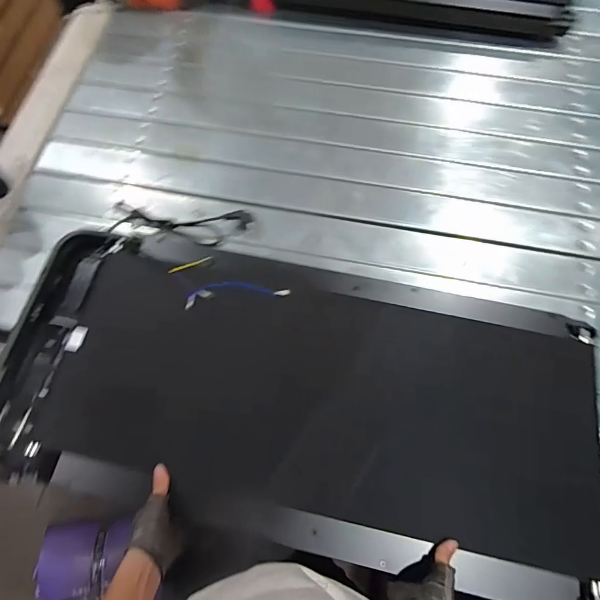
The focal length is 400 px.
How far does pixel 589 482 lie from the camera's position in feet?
2.133

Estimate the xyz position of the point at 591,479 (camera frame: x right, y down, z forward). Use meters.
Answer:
(0.463, 0.289, 0.651)

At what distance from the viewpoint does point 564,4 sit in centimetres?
109.1

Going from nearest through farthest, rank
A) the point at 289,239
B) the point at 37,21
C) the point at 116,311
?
the point at 116,311, the point at 289,239, the point at 37,21

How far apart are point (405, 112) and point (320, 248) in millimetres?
477

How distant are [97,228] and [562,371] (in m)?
0.941

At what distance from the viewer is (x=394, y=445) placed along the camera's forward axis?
69.7cm

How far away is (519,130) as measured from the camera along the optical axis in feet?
3.548

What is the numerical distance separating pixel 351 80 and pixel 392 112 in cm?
13.4

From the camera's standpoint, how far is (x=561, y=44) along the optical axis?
3.600 ft

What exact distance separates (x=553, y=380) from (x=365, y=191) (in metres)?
0.530

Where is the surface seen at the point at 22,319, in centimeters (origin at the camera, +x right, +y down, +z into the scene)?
(-53.4, 3.8, 72.5)

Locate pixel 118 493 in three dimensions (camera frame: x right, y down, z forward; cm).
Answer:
(-30.2, 32.0, 62.2)

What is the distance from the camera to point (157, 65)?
1073mm

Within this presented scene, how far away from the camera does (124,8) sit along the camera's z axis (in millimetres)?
1164

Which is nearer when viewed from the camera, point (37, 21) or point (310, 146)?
point (310, 146)

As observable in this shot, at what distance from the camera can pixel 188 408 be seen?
28.10 inches

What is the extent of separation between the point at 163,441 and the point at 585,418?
72.6cm

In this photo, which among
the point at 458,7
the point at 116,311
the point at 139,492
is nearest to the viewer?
the point at 139,492

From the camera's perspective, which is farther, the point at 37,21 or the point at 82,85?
the point at 37,21

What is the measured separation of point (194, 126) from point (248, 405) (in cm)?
72.7

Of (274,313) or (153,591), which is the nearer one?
(153,591)

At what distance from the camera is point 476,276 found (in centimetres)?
85.2
